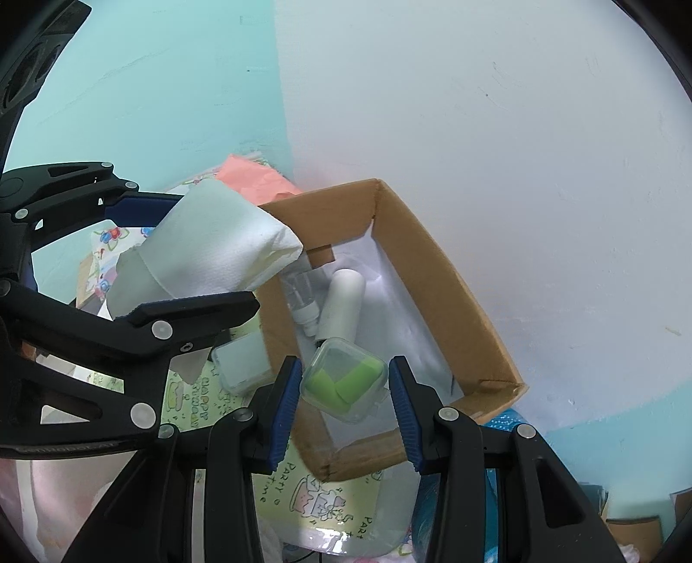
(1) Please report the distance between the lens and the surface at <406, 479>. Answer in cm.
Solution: 23.5
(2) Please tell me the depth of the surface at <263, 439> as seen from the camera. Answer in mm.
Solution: 66
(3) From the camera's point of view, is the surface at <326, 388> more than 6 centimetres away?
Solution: Yes
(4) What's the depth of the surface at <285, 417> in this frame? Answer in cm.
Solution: 8.1
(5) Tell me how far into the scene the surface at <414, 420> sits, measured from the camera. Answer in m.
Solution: 0.074
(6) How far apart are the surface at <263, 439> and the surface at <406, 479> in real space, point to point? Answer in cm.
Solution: 25.2
